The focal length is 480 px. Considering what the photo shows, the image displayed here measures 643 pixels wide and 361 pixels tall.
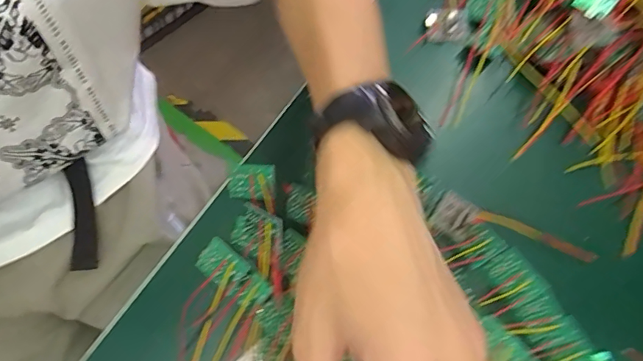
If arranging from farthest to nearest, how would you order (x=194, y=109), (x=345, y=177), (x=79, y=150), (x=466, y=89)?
1. (x=194, y=109)
2. (x=466, y=89)
3. (x=79, y=150)
4. (x=345, y=177)

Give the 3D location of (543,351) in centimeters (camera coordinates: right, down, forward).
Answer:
(14.9, 11.8, 35.7)

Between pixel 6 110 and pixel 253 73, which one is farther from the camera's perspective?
pixel 253 73

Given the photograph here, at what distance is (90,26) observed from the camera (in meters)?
0.313

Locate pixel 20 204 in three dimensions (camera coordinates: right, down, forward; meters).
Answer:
(-0.278, 0.022, 0.405)

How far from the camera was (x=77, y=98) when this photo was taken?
0.346 metres

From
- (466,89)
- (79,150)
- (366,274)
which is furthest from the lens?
(466,89)

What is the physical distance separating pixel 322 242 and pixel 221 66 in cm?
101.2

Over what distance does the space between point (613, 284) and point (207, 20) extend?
102.3 cm

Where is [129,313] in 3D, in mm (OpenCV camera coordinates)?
(-143, 98, 335)

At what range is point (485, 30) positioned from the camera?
429 millimetres

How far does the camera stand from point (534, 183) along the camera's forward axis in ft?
1.343

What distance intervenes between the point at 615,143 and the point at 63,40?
43.0cm

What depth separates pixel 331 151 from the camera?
0.247m

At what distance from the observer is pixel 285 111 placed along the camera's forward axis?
0.406 meters

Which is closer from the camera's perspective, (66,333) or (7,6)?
(7,6)

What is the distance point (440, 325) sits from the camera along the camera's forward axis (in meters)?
0.207

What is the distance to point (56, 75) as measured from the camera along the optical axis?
321mm

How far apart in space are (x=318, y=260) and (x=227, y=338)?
0.451 feet

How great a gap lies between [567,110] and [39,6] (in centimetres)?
39.3

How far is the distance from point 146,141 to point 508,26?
0.337 metres

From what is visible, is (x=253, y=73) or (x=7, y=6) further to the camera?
(x=253, y=73)

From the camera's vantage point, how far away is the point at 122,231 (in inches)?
16.35
